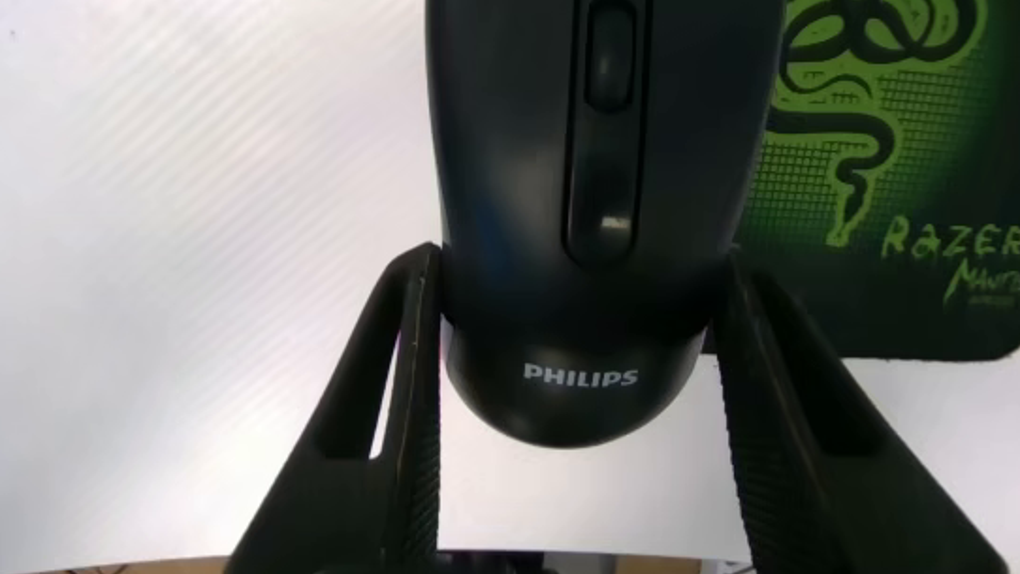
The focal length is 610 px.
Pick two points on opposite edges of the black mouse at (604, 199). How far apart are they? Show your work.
Physical size ≈ 5.1 cm
Endpoints: (441, 199), (744, 199)
Apparent size = 744 − 441 = 303 px
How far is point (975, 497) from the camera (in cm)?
33.0
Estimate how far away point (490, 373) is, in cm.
11.2
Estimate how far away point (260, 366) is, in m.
0.253
